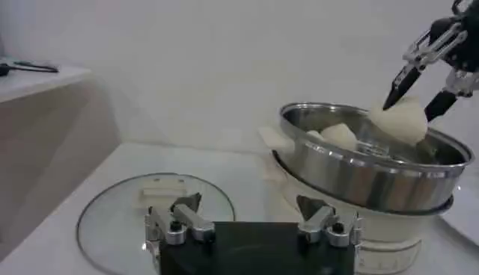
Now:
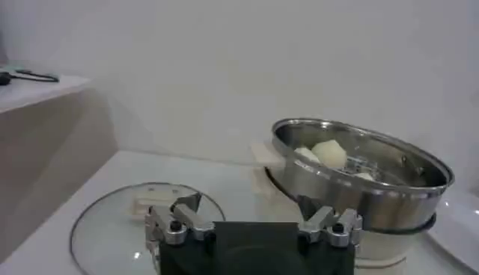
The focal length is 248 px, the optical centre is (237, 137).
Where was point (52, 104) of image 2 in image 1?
[53, 97]
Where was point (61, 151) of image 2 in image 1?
[65, 144]
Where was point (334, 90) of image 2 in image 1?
[340, 73]
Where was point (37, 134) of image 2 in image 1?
[40, 128]
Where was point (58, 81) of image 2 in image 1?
[57, 71]
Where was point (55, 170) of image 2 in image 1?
[59, 164]
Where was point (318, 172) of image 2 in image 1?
[330, 153]
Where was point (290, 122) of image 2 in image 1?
[298, 106]
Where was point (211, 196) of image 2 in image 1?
[217, 185]
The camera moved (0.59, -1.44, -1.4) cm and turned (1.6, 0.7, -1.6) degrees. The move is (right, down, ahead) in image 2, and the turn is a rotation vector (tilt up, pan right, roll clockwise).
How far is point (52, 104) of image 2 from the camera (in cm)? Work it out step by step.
In image 1: (53, 97)
Lens distortion: small
With the camera's turn undone = (53, 97) rotated by (-1.6, -0.7, 1.6) degrees = (50, 99)
Shift in y = 99 − 104 = -5 px, too small to triangulate
Estimated depth ≈ 72.0 cm
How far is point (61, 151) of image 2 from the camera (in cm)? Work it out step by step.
In image 1: (65, 144)
Lens distortion: small
With the camera's turn undone = (65, 144) rotated by (-1.6, -0.7, 1.6) degrees = (60, 146)
Shift in y = 146 − 151 = -5 px, too small to triangulate
Estimated depth ≈ 78.2 cm
